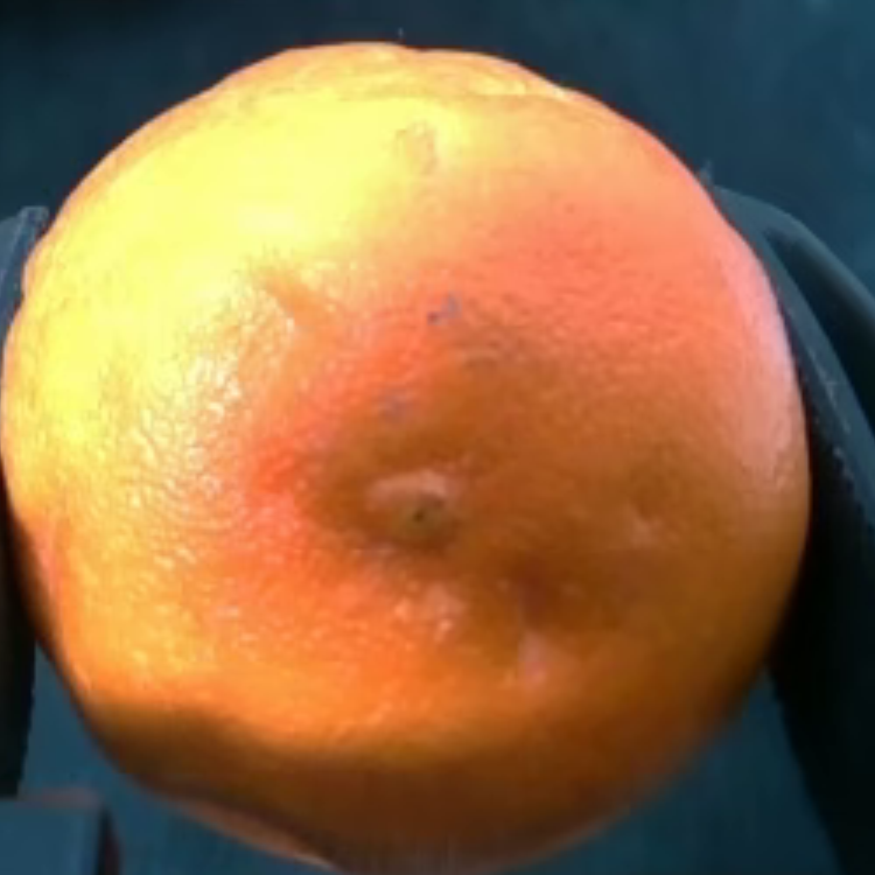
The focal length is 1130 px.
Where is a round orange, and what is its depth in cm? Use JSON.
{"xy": [407, 435], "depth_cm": 7.2}
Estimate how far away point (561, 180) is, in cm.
8.0
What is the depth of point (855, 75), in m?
0.219
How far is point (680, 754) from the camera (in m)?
0.080
